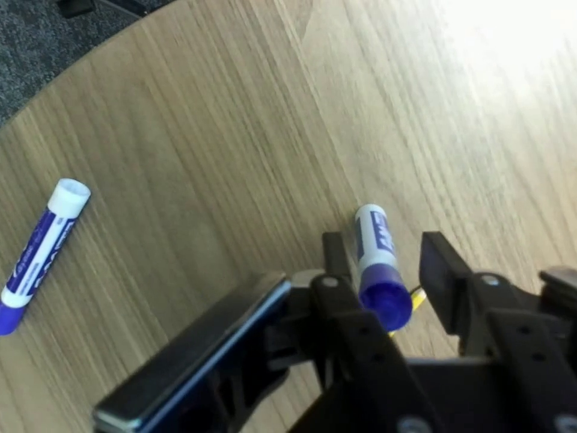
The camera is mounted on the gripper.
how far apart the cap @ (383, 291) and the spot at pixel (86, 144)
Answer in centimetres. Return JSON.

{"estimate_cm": 22.8}

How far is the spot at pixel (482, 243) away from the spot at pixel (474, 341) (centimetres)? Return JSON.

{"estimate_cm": 18.5}

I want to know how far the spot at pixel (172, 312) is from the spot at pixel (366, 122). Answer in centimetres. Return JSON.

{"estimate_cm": 17.6}

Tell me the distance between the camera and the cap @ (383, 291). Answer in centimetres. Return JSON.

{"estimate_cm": 12.3}

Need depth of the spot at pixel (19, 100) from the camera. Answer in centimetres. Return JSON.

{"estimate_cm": 105.6}

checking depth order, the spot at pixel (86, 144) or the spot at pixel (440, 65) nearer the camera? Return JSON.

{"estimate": "spot at pixel (440, 65)"}

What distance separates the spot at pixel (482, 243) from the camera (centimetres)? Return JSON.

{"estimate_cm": 26.1}

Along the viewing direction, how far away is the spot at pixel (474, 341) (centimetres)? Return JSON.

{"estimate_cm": 9.3}

